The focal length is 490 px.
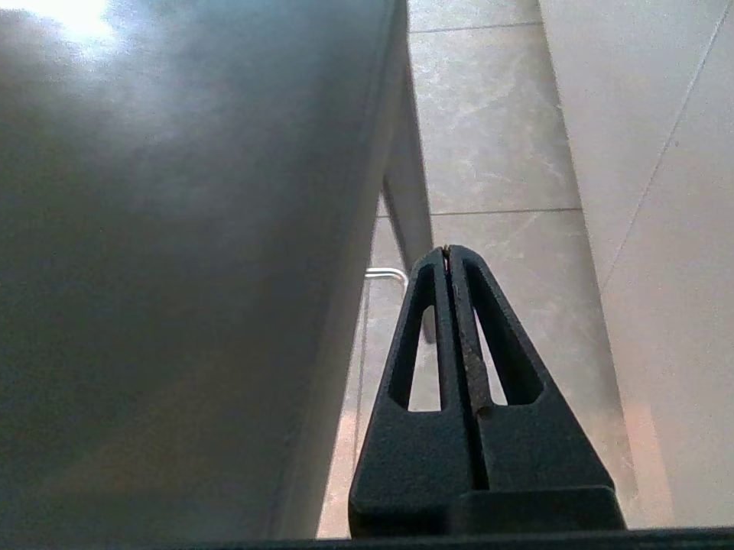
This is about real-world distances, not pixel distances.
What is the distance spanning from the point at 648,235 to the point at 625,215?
74 mm

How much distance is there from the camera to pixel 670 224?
39.4 cm

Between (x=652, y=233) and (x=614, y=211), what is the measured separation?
133 millimetres

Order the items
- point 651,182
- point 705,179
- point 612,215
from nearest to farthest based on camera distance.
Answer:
point 705,179
point 651,182
point 612,215

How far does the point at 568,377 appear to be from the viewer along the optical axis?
704 mm

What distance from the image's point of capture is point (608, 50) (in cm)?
54.9

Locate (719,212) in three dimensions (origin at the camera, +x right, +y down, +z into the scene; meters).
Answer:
(0.243, -0.043, 0.314)

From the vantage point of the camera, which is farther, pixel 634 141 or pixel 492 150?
pixel 492 150

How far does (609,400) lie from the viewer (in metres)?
0.671

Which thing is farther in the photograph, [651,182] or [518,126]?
[518,126]

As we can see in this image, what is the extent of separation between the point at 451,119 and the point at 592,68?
43.6 cm

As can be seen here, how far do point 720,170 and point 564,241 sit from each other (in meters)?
0.525

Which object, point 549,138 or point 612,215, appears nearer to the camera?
point 612,215

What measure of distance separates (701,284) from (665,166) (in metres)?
0.109

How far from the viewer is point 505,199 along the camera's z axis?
35.38 inches

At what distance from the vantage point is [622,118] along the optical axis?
0.507 m

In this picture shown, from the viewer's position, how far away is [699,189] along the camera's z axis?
340 mm

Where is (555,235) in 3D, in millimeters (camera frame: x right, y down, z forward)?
(333, -70, 837)

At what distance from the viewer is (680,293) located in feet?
1.291

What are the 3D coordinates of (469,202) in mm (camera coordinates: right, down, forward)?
(194, -136, 911)

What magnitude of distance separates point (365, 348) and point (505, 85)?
26.93 inches

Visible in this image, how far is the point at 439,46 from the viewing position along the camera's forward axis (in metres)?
1.195

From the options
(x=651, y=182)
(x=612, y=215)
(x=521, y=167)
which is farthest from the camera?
(x=521, y=167)
